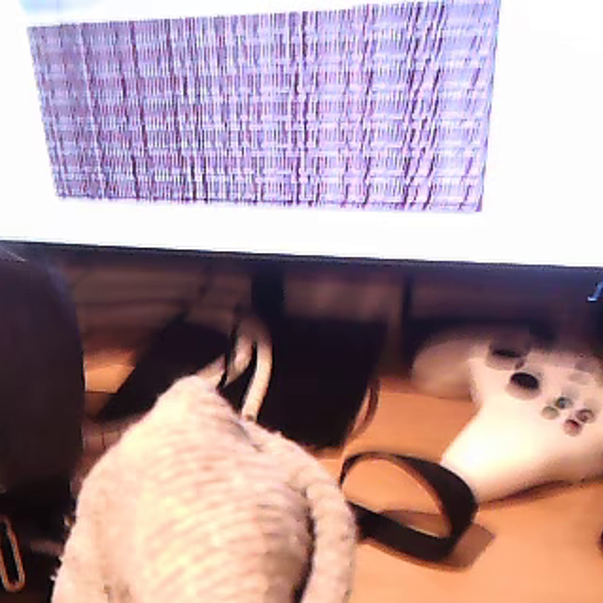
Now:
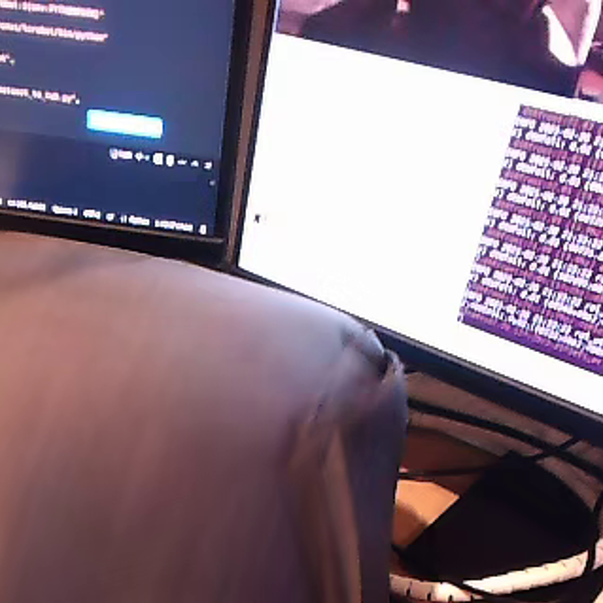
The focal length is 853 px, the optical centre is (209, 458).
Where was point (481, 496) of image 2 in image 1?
[150, 357]
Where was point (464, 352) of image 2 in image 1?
[76, 239]
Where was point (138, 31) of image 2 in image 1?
out of view
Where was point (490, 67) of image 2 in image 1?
out of view
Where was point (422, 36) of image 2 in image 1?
out of view
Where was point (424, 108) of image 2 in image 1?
out of view
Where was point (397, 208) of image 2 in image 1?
out of view
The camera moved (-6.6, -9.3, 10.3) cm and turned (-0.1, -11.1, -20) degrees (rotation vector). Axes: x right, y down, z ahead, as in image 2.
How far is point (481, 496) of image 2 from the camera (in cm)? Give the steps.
In image 1: (150, 357)
Lens distortion: small
Without the rotation = (150, 357) rotated by (0.1, 11.1, 20) degrees = (351, 369)
Shift in x = 351 - 481 = -130 px
Pixels from centre = 351 - 209 = 142 px
Depth = (focal length * move right - pixels from centre * move ahead) / shift = (853 * (-6.6) - 142 * 10.3) / (-130) = (-5629.8 - 1462.6) / (-130) = -7092.4 / (-130) = 54.6 cm
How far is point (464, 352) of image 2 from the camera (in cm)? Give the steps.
In image 1: (76, 239)
Lens distortion: small
Without the rotation = (76, 239) rotated by (0.1, 11.1, 20) degrees = (322, 234)
Shift in x = 322 - 464 = -142 px
Pixels from centre = 322 - 209 = 113 px
Depth = (focal length * move right - pixels from centre * move ahead) / shift = (853 * (-6.6) - 113 * 10.3) / (-142) = (-5629.8 - 1163.9) / (-142) = -6793.7 / (-142) = 47.8 cm
